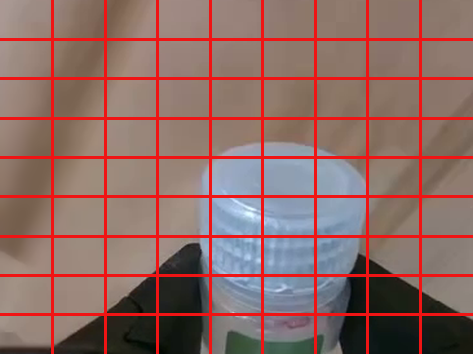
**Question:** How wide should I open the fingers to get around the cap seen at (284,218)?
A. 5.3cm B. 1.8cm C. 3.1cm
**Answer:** C

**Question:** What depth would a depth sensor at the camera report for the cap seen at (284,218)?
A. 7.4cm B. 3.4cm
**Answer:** A

